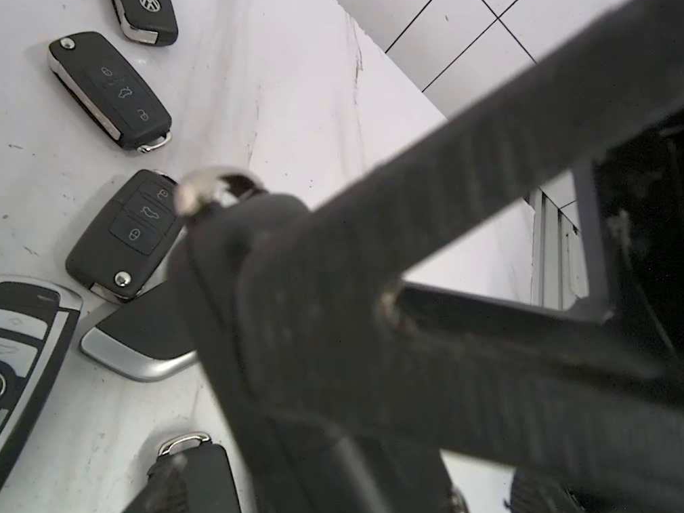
<question>For a two-finger grasp, how wide is the black car key at (104,83)? Use mm. A rough figure will do.</question>
<answer>34</answer>
<question>Compute the depth of the black car key at (104,83) in camera coordinates. Use mm. A rough figure will do.</question>
<answer>234</answer>
